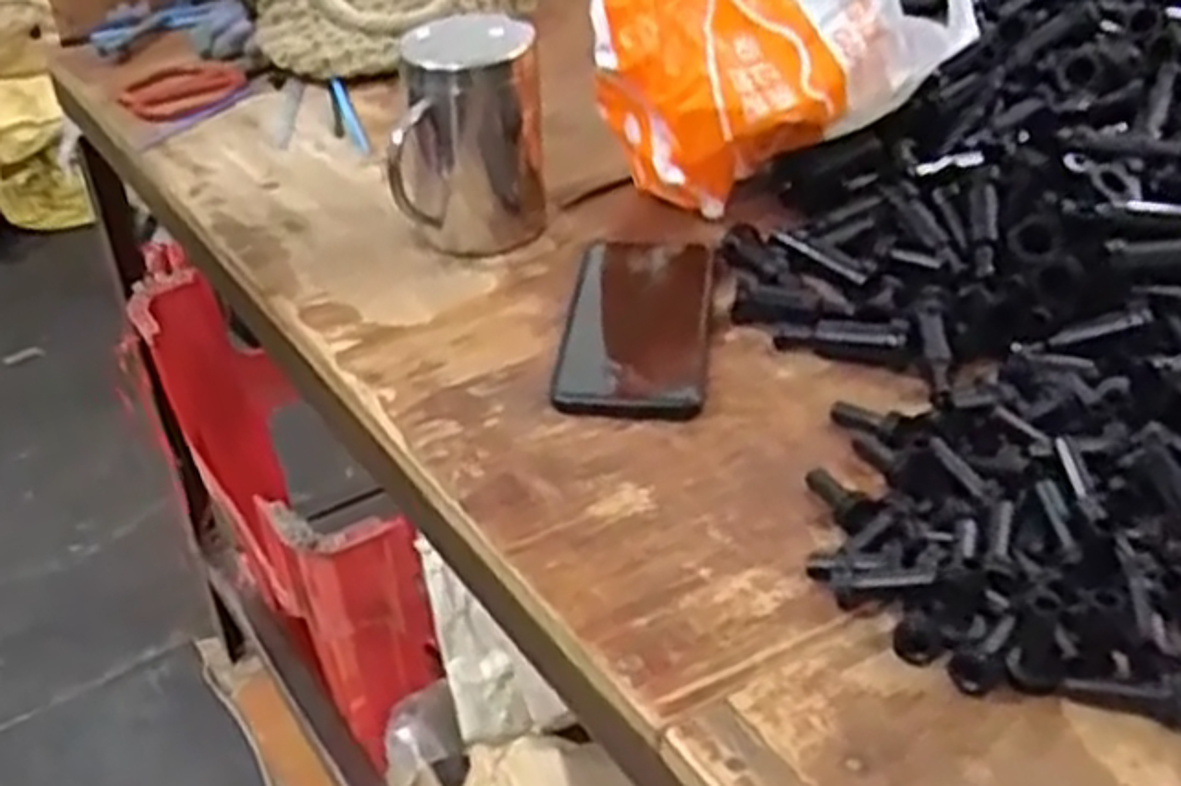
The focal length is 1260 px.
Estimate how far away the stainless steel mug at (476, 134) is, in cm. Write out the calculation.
Opposite edges: (455, 13), (470, 257)
True span ≈ 14.3 cm
Span in pixels = sqrt((470 - 455)^2 + (257 - 13)^2) = 244 px
Distance = focal length * true span / span in pixels = 1260 * 14.3 / 244 = 73.8 cm
